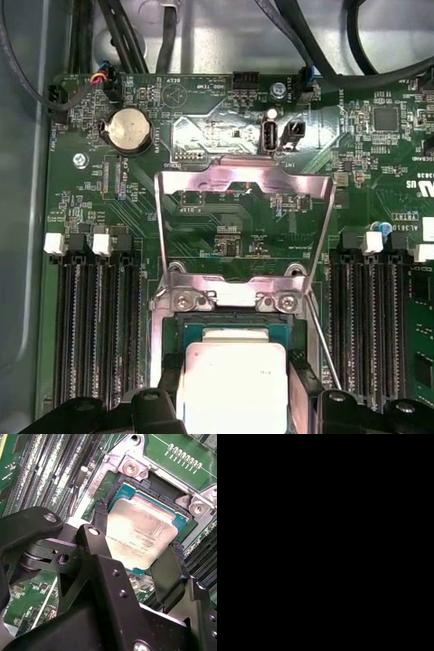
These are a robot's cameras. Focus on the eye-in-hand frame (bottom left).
Camera distance of the spot at pixel (123, 459) (cm)? No need to be exact. Answer in JSON.
=> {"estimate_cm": 13}
How far away from the viewer does the cpu at (135, 524) sit (cm)? No need to be exact. Answer in JSON.
=> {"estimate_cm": 14}
Please tell me the depth of the spot at pixel (12, 538) as seen from the camera. Measure in cm. No need to be exact. Answer in JSON.
=> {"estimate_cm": 8}
Range to the spot at pixel (23, 624) (cm)? No need to be exact. Answer in JSON.
=> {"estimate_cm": 22}
What depth would a depth sensor at the camera report for the spot at pixel (209, 535) (cm)? No need to be exact. Answer in JSON.
=> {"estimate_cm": 16}
I need the actual distance from the spot at pixel (20, 561) to the cpu at (135, 524), not the on-screen one. Measure in cm. No need to be exact. Answer in JSON.
=> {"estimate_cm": 7}
In this picture, how far from the camera is the spot at pixel (20, 561) (cm)? No need to be exact. Answer in JSON.
=> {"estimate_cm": 10}
